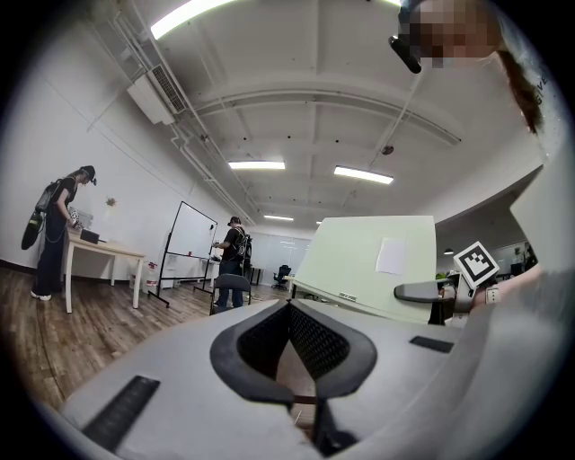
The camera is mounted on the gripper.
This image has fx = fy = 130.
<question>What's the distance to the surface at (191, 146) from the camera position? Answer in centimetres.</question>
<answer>The camera is 247.3 cm from the surface at (191, 146).</answer>
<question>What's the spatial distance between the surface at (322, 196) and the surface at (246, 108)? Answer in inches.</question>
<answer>It comes to 146.9 in.</answer>
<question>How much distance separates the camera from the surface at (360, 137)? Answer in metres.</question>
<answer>The surface at (360, 137) sits about 2.360 m away.</answer>
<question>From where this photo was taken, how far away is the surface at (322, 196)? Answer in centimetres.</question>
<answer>Its depth is about 496.5 cm.</answer>
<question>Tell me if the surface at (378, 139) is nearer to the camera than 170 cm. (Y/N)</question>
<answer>N.</answer>
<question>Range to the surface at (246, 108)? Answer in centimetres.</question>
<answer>Roughly 206.0 cm.</answer>
